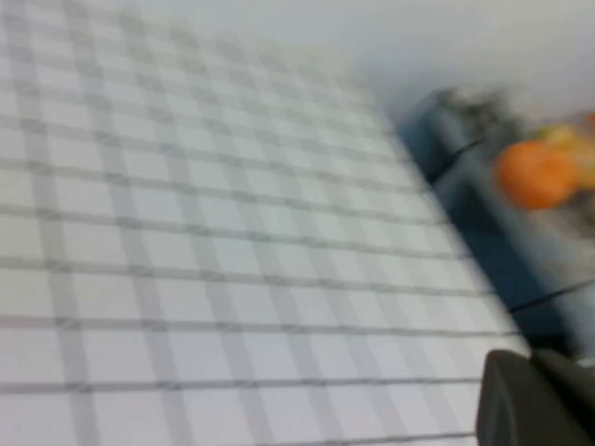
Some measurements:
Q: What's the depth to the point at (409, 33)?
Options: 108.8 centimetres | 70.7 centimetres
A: 70.7 centimetres
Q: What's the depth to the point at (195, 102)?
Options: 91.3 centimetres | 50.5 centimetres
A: 50.5 centimetres
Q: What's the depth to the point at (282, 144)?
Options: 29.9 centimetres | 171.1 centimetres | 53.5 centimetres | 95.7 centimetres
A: 53.5 centimetres
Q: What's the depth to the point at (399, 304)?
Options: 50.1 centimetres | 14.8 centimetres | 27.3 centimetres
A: 50.1 centimetres
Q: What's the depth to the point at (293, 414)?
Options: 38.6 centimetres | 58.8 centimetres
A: 38.6 centimetres
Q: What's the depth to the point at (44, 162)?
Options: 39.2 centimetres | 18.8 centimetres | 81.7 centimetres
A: 39.2 centimetres
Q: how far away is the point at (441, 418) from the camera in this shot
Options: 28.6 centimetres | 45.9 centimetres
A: 45.9 centimetres
